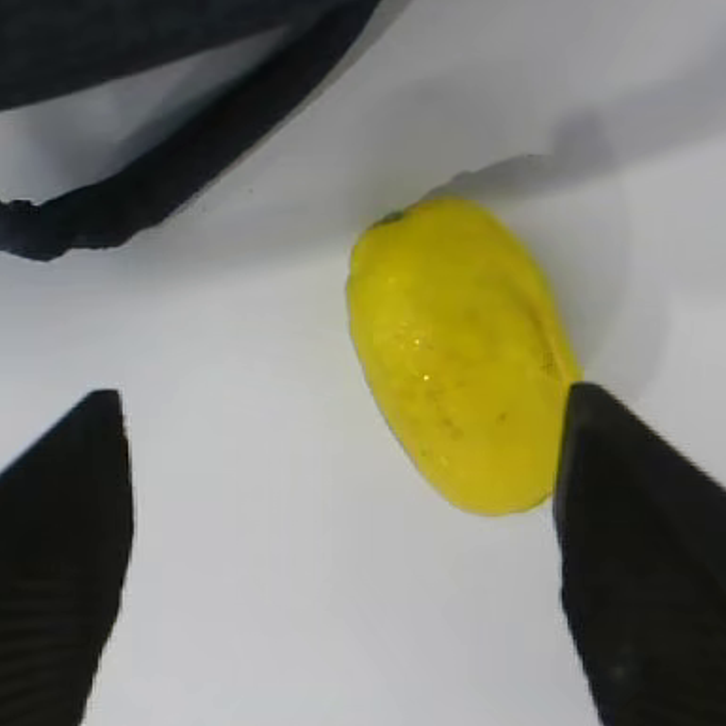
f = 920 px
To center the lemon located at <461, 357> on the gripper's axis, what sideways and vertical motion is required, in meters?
0.026 to the right, then 0.024 down

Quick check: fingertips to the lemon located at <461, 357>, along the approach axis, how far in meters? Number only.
0.064

